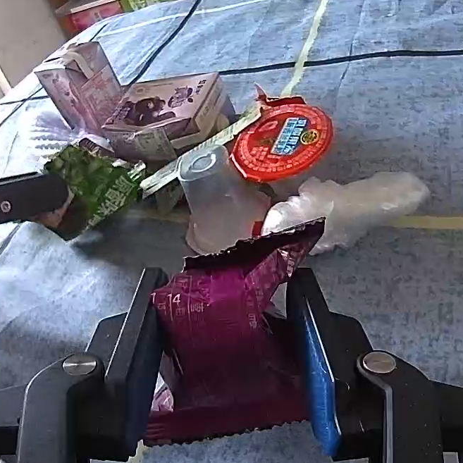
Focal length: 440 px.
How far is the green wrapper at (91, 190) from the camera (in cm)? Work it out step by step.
Real span ~ 4.3 cm
Edge pixels: (65, 146), (107, 216)
Span in pixels = sqrt((107 - 65)**2 + (216 - 146)**2) = 82 px
Distance = focal length * real span / span in pixels = 440 * 4.3 / 82 = 23.1 cm
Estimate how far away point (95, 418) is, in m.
0.07
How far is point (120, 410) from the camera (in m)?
0.07
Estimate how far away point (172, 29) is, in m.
0.48
